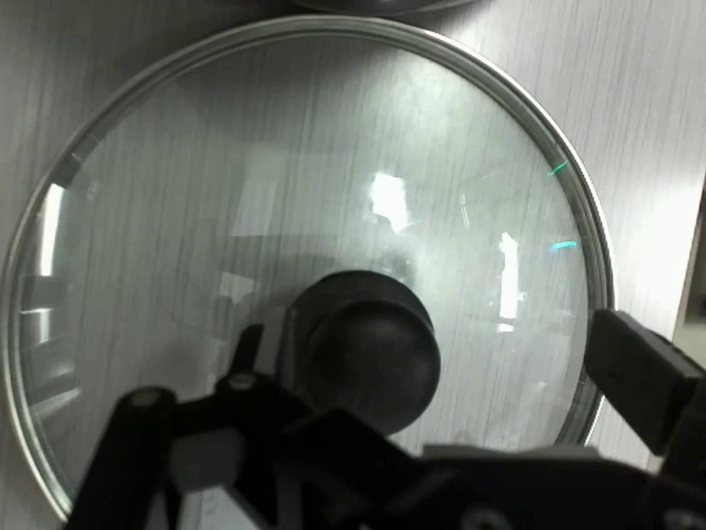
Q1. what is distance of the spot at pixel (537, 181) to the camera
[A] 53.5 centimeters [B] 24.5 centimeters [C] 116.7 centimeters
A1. B

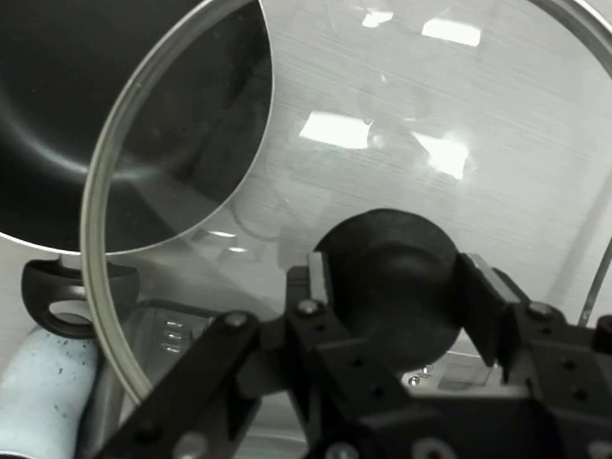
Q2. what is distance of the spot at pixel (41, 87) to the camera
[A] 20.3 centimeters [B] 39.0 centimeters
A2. B

